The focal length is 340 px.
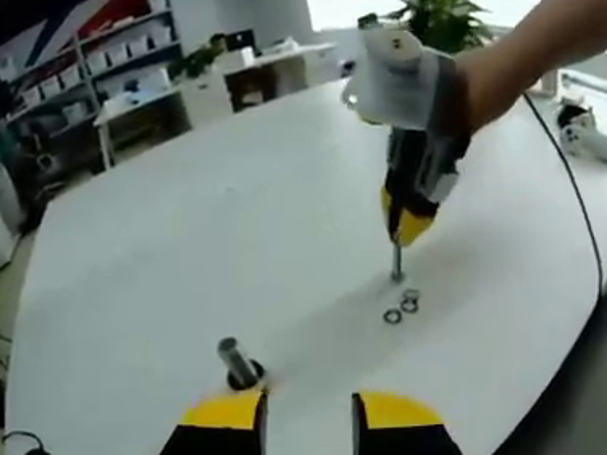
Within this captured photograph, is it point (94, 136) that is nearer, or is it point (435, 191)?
point (435, 191)

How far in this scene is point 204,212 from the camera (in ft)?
1.951

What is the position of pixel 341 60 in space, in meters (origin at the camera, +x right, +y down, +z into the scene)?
(0.424, -1.883, 3.508)

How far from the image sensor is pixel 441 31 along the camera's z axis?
0.773 m

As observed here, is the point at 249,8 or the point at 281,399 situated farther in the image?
the point at 249,8

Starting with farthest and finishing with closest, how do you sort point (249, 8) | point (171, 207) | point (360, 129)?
point (249, 8), point (360, 129), point (171, 207)

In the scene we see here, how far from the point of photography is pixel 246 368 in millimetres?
268

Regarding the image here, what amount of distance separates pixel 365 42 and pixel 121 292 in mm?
450

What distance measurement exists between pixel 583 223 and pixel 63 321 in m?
0.787

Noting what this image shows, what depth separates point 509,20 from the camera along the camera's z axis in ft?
5.769

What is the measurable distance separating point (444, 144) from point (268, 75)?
12.287ft

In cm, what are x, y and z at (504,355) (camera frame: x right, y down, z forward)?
(18.6, 11.6, 25.9)

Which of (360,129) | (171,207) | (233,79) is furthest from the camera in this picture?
(233,79)

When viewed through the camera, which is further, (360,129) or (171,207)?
(360,129)

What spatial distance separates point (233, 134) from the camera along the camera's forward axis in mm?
975

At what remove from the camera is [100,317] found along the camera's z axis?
41.1cm

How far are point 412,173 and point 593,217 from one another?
1.127ft

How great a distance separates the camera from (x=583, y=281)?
0.295 meters

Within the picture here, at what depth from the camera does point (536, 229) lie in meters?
0.385

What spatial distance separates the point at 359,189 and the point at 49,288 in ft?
1.941

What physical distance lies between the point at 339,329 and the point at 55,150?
205.18 inches

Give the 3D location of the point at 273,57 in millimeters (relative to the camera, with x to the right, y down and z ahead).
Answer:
(-288, -1656, 3021)

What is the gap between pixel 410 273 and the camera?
375 mm
